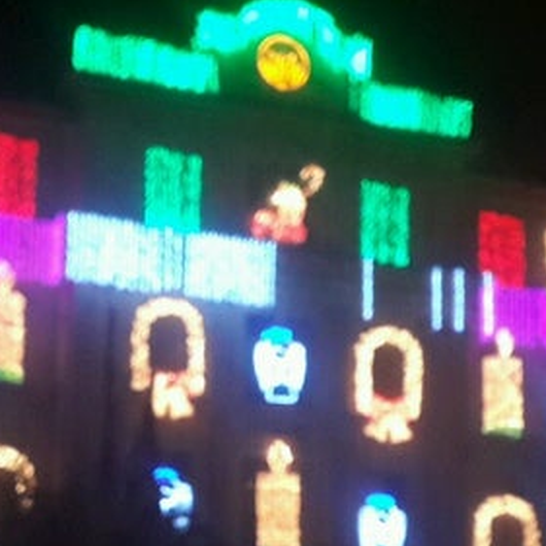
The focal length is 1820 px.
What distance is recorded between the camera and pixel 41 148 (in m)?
43.6

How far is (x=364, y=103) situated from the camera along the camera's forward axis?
4642cm

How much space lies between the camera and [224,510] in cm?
4289

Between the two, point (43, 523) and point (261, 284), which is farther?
point (261, 284)

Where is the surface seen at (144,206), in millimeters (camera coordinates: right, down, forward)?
(-3082, -1589, 43771)

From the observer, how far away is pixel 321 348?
147ft

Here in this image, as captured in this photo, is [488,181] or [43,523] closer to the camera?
[43,523]

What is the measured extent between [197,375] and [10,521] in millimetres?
7457

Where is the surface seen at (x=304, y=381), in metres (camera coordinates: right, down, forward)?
(0.76, 2.65, 44.33)

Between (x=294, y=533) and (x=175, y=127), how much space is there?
10.3m

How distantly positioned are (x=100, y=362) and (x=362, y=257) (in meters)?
7.42

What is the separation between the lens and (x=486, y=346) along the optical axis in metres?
46.7

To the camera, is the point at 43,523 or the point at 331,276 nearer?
the point at 43,523

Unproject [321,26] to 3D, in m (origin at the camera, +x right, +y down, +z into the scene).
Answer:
(1.19, -6.13, 45.91)

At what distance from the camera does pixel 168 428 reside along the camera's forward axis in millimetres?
42751

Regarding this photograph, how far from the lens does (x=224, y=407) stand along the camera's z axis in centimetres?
4336

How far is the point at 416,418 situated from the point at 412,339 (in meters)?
1.99

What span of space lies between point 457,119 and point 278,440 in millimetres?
9738

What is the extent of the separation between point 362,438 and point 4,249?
994cm

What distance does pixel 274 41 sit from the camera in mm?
45599

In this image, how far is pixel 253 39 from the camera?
45476 mm
